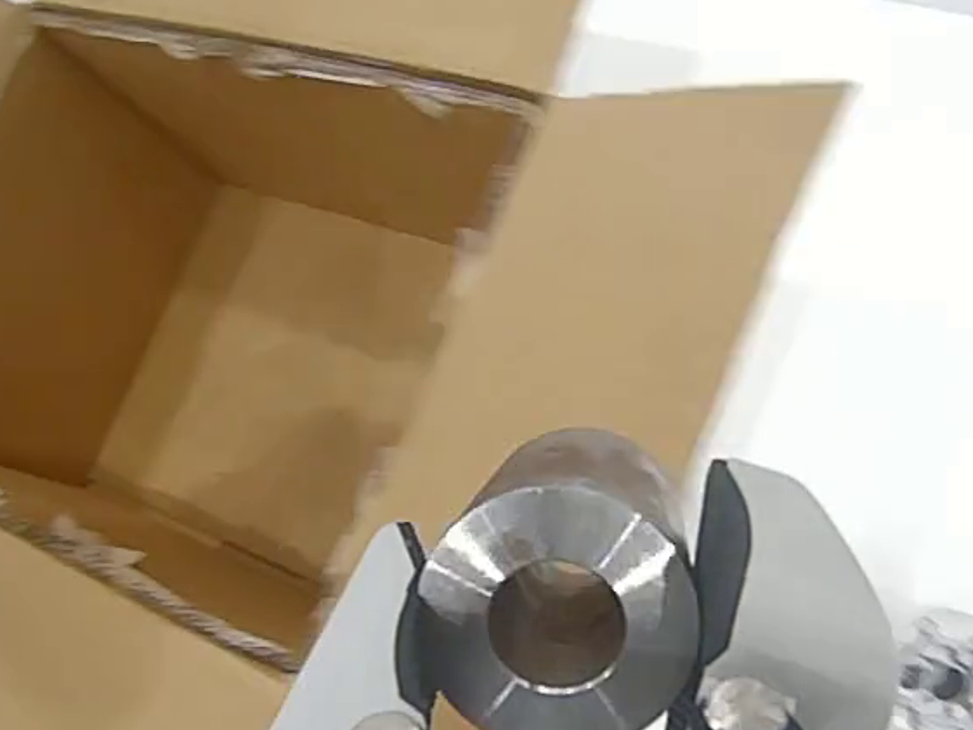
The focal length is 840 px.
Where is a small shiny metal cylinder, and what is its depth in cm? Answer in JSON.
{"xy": [564, 599], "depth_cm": 11.4}
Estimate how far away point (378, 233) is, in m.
0.515
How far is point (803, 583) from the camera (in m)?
0.093
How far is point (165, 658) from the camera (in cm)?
29.7
